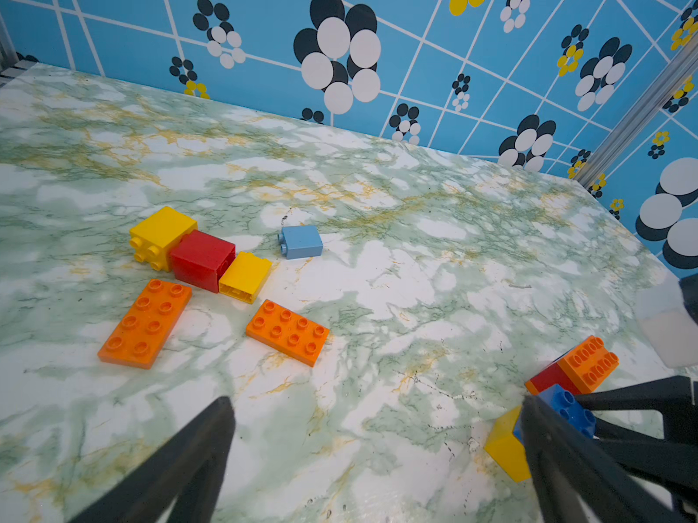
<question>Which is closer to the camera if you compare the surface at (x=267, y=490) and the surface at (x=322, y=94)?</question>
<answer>the surface at (x=267, y=490)</answer>
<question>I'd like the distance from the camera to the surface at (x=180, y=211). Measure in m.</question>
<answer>0.331 metres</answer>
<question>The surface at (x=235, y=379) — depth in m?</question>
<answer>0.238 metres</answer>
